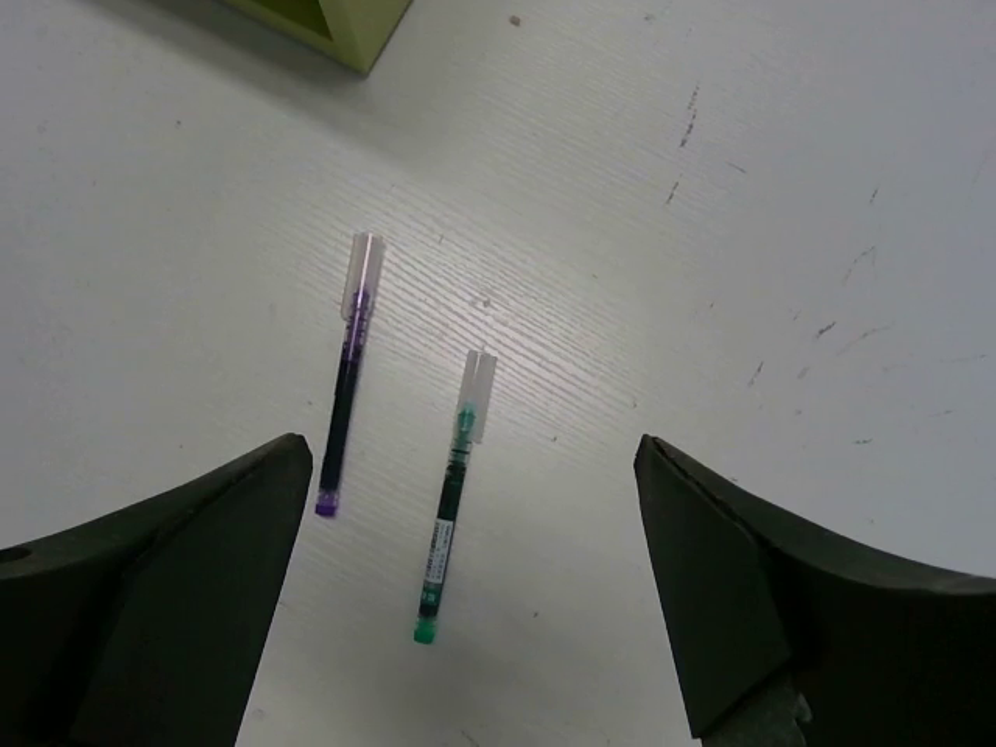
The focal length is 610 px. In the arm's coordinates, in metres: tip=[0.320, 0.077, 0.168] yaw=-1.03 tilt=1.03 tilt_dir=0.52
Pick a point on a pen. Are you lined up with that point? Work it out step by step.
Pen: at (478, 372)
Going straight down, the gripper lands at: (476, 461)
Gap right in the image ≈ 0.000 m
Gap up in the image ≈ 0.044 m
Image right, in the arm's axes = (cos(yaw), sin(yaw)) = (cos(-1.03), sin(-1.03)) = (0.515, -0.857)
Image up, in the arm's axes = (-sin(yaw), cos(yaw)) = (0.857, 0.515)
Move = gap right × image right + gap up × image up = 0.000 × (0.515, -0.857) + 0.044 × (0.857, 0.515) = (0.038, 0.023) m
Target = tip + move = (0.320, 0.077) + (0.038, 0.023) = (0.358, 0.100) m
Distance to move = √(0.038² + 0.023²) = 0.044 m
Lined up (within 0.02 m)? 0.044 ≥ 0.02, so no
